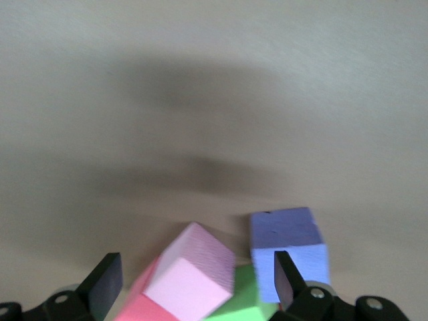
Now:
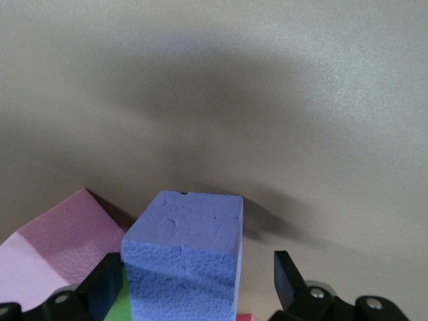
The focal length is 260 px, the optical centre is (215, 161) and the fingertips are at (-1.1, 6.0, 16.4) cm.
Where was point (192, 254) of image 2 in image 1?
[298, 250]
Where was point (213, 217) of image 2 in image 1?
[298, 224]
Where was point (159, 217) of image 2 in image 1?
[265, 231]
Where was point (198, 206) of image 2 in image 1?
[283, 219]
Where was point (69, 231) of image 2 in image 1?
[201, 251]
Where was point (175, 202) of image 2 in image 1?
[267, 219]
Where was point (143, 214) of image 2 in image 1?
[254, 231]
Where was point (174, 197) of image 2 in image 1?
[264, 216]
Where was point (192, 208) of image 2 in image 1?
[281, 221]
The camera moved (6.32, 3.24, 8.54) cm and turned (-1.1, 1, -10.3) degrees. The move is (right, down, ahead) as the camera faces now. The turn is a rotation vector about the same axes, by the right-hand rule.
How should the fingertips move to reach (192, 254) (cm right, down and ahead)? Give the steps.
Same point in image 1: (298, 250)
Lens distortion: small
Without the rotation = (298, 250) rotated by (1.1, -1, 10.3) degrees = (276, 257)
Shift in x = 276 - 192 = 84 px
Pixels from centre = 276 - 215 = 61 px
Depth = (focal length · move right - pixels from centre · move ahead) / shift = (260 · 6.32 - 61 · 8.54) / 84 = (1643.2 - 520.94) / 84 = 1122.26 / 84 = 13.4 cm
Right of the camera = (x - centre x) · depth / focal length = (192 - 215) · 13.4 / 260 = -1.2 cm
Down from the camera = (y - centre y) · depth / focal length = (254 - 161) · 13.4 / 260 = 4.8 cm
From the fingertips = (right, down, depth) - fingertips = (-1.2, 4.8, 13.4) - (-1.1, 6.0, 16.4) = (-0.1, -1.2, -3.0) cm
Between the fingers? maybe
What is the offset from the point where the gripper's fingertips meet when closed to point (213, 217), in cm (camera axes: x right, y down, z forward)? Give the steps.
Same point in image 1: (298, 224)
Lens distortion: small
Without the rotation = (298, 224) rotated by (1.1, -1, 10.3) degrees = (281, 232)
Shift in x = 281 - 213 = 68 px
Pixels from centre = 281 - 215 = 66 px
Depth = (focal length · move right - pixels from centre · move ahead) / shift = (260 · 6.32 - 66 · 8.54) / 68 = (1643.2 - 563.64) / 68 = 1079.56 / 68 = 15.9 cm
Right of the camera = (x - centre x) · depth / focal length = (213 - 215) · 15.9 / 260 = -0.1 cm
Down from the camera = (y - centre y) · depth / focal length = (217 - 161) · 15.9 / 260 = 3.4 cm
From the fingertips = (right, down, depth) - fingertips = (-0.1, 3.4, 15.9) - (-1.1, 6.0, 16.4) = (1.0, -2.6, -0.5) cm
Between the fingers? no
